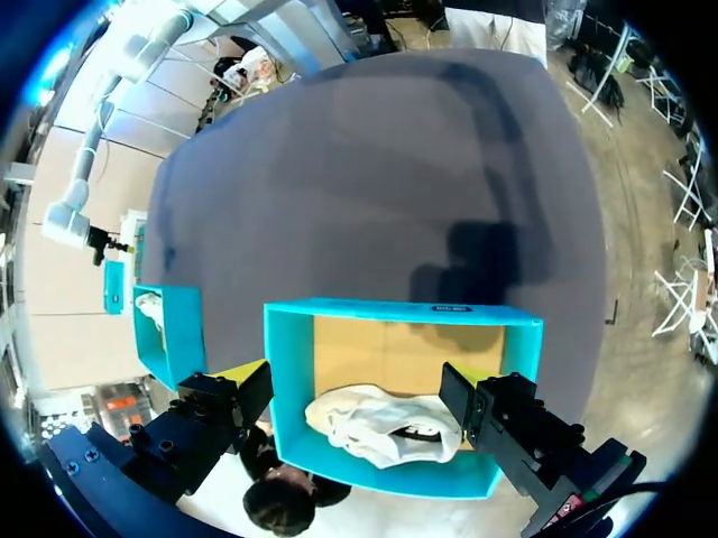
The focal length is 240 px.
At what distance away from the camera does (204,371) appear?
1.921 ft

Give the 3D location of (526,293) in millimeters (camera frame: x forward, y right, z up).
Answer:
(327, 287, -32)

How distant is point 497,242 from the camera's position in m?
0.348

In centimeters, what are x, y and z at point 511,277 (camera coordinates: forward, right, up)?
(33.8, 25.7, -0.5)

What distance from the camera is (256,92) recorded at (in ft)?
5.539

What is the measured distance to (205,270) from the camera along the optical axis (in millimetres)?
597

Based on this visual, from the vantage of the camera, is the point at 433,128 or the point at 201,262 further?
the point at 201,262

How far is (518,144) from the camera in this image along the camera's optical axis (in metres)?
0.327

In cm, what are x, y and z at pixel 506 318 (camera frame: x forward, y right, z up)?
(22.4, 16.6, -5.0)

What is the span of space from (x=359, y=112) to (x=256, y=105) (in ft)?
1.299

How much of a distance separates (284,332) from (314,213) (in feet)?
0.802

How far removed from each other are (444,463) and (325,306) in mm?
359

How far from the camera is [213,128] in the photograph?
25.62 inches

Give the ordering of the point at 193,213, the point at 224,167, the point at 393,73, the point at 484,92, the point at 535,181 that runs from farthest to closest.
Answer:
the point at 193,213 → the point at 224,167 → the point at 393,73 → the point at 484,92 → the point at 535,181

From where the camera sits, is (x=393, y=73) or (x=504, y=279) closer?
(x=504, y=279)

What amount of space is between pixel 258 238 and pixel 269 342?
0.937ft

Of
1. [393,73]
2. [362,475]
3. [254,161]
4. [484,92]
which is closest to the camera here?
[362,475]

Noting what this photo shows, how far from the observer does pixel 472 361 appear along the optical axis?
1.146 feet

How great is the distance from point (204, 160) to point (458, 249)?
0.847 meters

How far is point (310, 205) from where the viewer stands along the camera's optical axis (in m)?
0.475

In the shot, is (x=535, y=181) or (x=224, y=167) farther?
(x=224, y=167)

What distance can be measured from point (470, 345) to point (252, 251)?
1.648ft

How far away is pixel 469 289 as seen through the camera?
0.363 metres
